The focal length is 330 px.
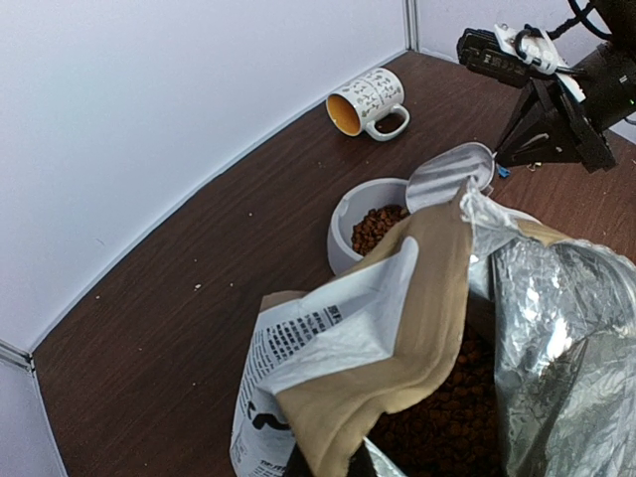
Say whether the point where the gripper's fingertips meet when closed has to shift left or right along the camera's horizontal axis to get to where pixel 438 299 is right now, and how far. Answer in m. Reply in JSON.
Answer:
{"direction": "right", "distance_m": 0.031}

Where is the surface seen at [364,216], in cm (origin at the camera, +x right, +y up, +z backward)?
(5.1, 4.5, -45.1)

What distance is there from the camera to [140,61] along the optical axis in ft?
1.320

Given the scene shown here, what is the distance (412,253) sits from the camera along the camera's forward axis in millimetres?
115

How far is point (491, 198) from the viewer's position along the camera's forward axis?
44.6cm

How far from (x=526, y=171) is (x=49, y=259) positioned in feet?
2.664

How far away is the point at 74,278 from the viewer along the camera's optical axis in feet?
1.614

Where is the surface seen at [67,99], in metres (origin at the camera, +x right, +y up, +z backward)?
(-0.378, 0.217, -0.352)

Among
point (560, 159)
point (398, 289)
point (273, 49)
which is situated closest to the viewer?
point (398, 289)

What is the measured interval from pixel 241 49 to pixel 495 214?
1.870ft

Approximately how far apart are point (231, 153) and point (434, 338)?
23.85 inches

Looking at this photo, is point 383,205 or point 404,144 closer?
point 383,205

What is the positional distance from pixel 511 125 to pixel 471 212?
213 mm

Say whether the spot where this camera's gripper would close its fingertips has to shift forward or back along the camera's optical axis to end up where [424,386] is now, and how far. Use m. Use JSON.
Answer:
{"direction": "back", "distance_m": 0.020}

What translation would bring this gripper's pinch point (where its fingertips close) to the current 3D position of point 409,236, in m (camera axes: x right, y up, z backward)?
(0.030, 0.058, -0.031)

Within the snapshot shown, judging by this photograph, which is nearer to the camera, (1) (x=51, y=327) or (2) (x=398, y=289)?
(2) (x=398, y=289)

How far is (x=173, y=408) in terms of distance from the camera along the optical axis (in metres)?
0.358

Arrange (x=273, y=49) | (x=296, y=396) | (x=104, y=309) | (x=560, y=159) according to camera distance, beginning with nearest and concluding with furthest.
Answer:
(x=296, y=396), (x=560, y=159), (x=104, y=309), (x=273, y=49)

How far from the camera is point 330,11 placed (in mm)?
575

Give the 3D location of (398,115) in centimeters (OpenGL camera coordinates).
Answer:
(13.4, 24.6, -57.5)

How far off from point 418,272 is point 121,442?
45.6 centimetres

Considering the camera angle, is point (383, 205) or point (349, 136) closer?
point (383, 205)

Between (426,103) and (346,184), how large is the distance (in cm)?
26.6

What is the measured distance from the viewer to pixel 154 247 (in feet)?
1.704

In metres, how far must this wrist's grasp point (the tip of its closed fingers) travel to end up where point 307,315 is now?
0.056

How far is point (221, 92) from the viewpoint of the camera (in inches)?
20.91

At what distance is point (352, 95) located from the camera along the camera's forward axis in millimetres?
506
